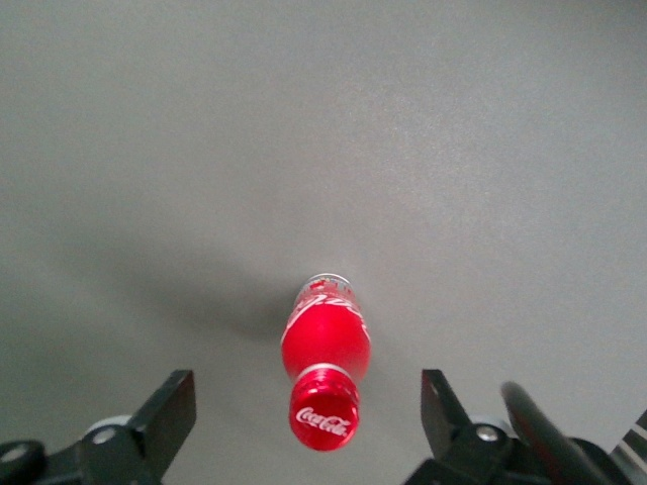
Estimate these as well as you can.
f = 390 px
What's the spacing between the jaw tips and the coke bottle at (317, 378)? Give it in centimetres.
My estimate: 2.1 cm.
